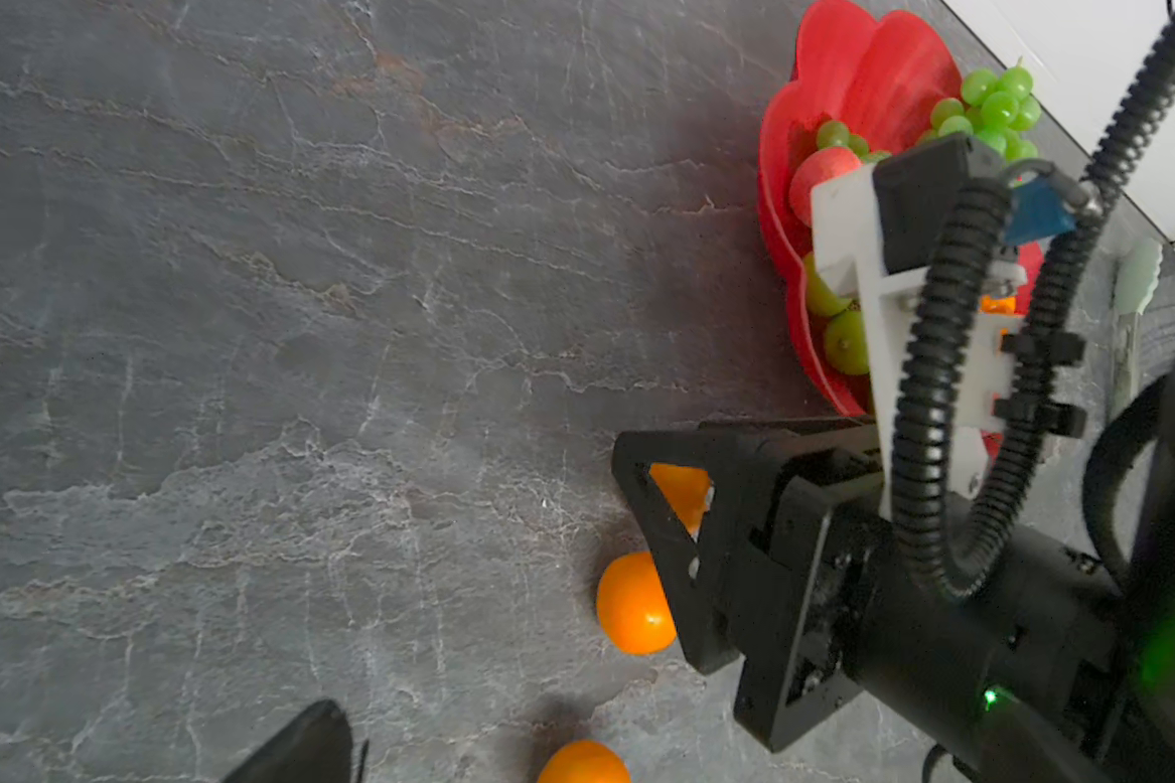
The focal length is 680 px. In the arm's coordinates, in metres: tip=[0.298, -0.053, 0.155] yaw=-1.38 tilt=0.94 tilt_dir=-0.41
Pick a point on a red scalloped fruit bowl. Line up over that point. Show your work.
Red scalloped fruit bowl: pixel (873, 75)
Going straight down, the gripper lands at: (375, 623)
Gap right in the picture ≈ 0.237 m
Gap up in the picture ≈ 0.263 m
Picture right, in the arm's axes = (cos(yaw), sin(yaw)) = (cos(-1.38), sin(-1.38)) = (0.190, -0.982)
Picture up, in the arm's axes = (-sin(yaw), cos(yaw)) = (0.982, 0.190)
Move = gap right × picture right + gap up × picture up = 0.237 × (0.190, -0.982) + 0.263 × (0.982, 0.190) = (0.303, -0.183) m
Goal = tip + move = (0.298, -0.053) + (0.303, -0.183) = (0.601, -0.236) m
Length of the move = √(0.303² + (-0.183)²) = 0.354 m
Already lined up (within 0.02 m)? 0.354 ≥ 0.02, so no
